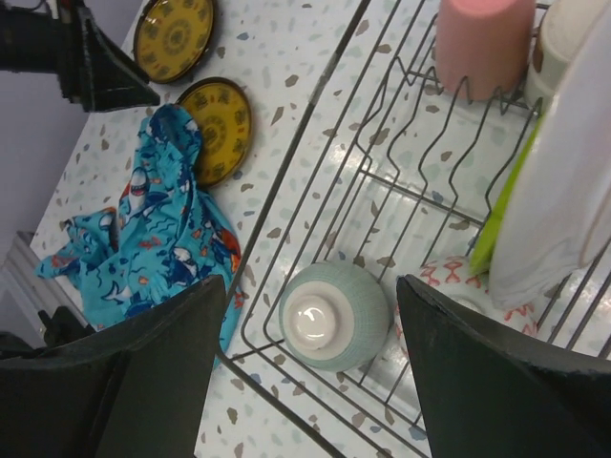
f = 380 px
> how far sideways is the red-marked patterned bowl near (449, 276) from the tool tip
108 mm right
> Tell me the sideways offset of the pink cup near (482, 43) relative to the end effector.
124 mm right
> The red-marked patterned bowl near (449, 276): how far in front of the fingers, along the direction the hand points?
82 mm
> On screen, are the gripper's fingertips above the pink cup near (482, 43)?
no
